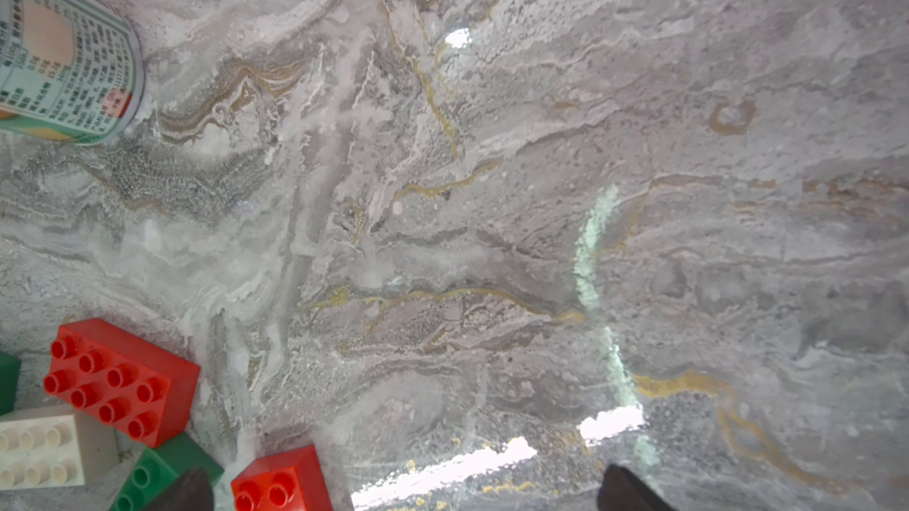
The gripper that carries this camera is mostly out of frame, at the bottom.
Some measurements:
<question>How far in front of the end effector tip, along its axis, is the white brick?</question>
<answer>About 0.070 m.</answer>
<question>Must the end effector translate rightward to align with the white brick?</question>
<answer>No.</answer>
